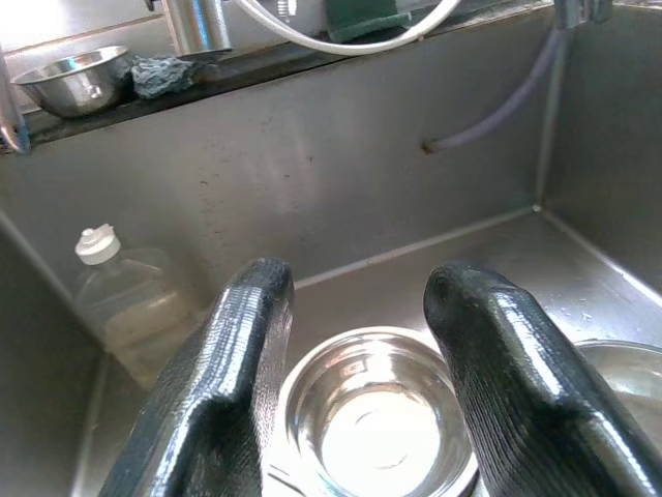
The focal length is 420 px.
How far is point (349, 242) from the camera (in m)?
0.429
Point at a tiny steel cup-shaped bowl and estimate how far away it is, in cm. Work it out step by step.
Position in the image: (72, 84)
Edges: (31, 99), (130, 71)
Apparent size = √((130 − 31)² + (99 − 71)²) = 103 px
Real size ≈ 7.2 cm
Depth = focal length × real size ÷ apparent size = 420 × 7.2 ÷ 103 = 29.4 cm
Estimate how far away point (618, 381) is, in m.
0.280
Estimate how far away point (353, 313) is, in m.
0.404
